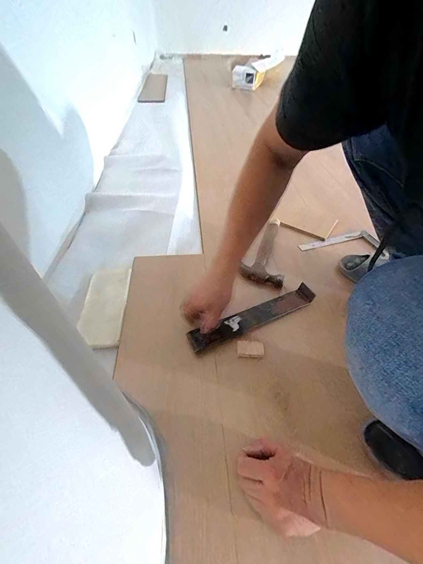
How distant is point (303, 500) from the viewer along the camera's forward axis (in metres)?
0.338

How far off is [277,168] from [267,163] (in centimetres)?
2.0

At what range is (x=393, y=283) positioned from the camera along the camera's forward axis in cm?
17.6

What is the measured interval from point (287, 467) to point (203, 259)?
1.712 feet

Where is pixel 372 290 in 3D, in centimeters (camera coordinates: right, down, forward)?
(11.9, 0.6, 18.6)

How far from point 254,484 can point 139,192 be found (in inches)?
39.57

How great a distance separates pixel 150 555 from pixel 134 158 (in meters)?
1.362

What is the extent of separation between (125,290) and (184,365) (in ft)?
0.816

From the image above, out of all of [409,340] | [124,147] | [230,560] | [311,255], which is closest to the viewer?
[409,340]

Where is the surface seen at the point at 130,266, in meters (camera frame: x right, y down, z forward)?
(-0.230, -0.045, 0.712)

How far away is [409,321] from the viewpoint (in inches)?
6.31

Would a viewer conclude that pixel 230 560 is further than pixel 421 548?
Yes

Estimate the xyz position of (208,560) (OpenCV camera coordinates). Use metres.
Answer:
(-0.004, 0.377, 0.338)

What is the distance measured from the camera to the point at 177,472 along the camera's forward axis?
390 mm

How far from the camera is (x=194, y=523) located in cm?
36.0

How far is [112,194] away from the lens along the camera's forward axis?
976 mm

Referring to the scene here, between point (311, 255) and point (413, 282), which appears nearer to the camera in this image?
point (413, 282)

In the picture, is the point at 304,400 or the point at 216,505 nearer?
the point at 216,505

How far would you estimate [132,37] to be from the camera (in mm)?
1888

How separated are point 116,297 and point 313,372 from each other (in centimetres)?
48.3

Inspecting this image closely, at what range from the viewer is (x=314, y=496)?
337 millimetres

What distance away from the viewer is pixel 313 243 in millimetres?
787

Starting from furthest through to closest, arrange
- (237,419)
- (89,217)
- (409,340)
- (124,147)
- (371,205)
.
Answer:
(124,147), (89,217), (371,205), (237,419), (409,340)
